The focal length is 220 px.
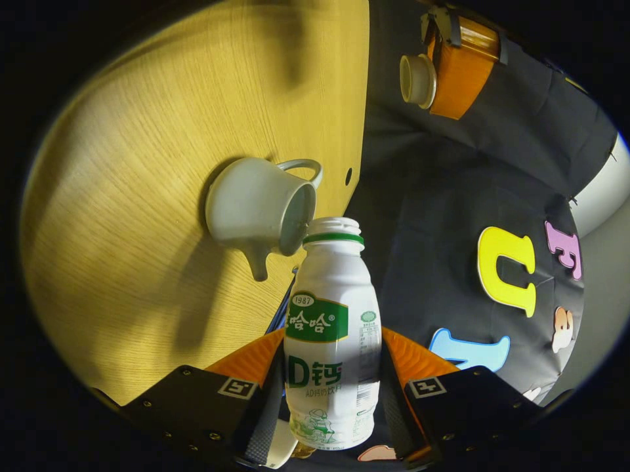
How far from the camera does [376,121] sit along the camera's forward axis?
62.7 centimetres

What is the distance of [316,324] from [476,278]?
545 mm

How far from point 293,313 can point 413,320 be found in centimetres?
42.9

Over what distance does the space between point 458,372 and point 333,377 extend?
62 mm

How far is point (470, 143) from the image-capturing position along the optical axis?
528 millimetres

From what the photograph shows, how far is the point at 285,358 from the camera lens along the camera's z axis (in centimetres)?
9.8

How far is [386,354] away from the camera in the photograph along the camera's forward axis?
0.095 meters

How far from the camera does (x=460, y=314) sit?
382 millimetres

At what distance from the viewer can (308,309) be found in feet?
0.324

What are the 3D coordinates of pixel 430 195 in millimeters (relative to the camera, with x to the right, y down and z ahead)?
(350, -144, 558)

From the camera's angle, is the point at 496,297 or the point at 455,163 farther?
the point at 455,163

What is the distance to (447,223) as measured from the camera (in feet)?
1.731

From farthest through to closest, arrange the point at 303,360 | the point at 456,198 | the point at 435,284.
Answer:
the point at 456,198 → the point at 435,284 → the point at 303,360

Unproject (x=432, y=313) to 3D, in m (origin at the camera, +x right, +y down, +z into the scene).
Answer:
(0.278, 0.209, 0.407)

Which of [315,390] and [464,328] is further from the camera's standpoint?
[464,328]

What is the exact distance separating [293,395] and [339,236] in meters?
0.112

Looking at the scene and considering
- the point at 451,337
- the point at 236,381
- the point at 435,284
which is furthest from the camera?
the point at 435,284

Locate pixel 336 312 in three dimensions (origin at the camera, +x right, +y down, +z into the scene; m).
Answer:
(0.010, 0.042, 0.094)

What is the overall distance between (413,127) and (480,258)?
54.8 cm

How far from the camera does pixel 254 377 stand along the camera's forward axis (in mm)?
73

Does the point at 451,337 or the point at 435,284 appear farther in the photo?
the point at 435,284

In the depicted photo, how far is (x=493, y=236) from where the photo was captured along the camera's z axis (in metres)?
0.464

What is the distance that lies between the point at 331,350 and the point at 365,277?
4.9 centimetres
